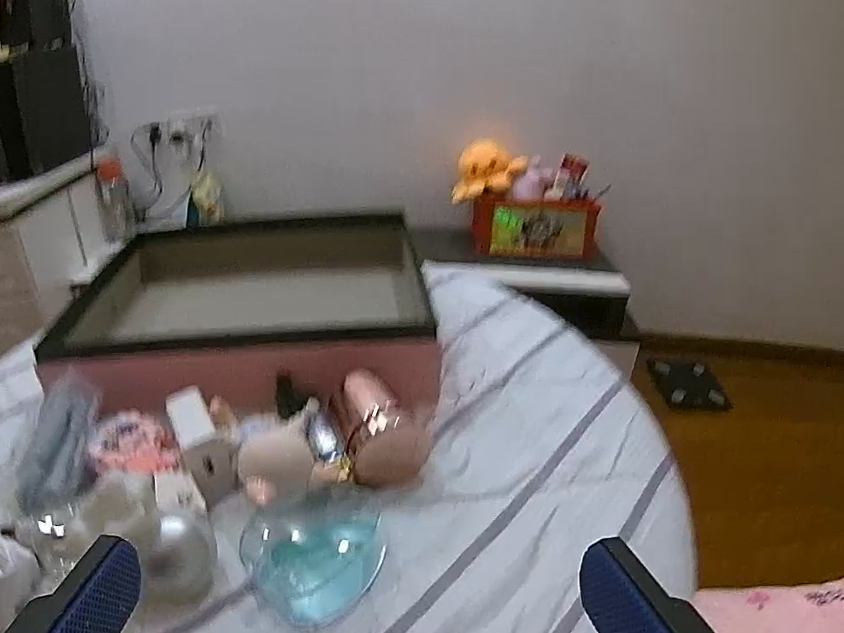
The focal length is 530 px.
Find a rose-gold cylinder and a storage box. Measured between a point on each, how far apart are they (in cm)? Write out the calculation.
Rose-gold cylinder: at (383, 441), depth ≈ 27.2 cm
Storage box: at (316, 298), depth ≈ 46.5 cm
Offset across the image ≈ 11.9 cm
Depth offset = 46.5 − 27.2 = 19.3 cm
Straight-line distance = √(offset across the image² + depth offset²) = √(11.9² + 19.3²) = 22.7 cm
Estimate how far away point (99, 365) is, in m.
0.324
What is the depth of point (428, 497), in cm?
27.8
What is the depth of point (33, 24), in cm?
94.6
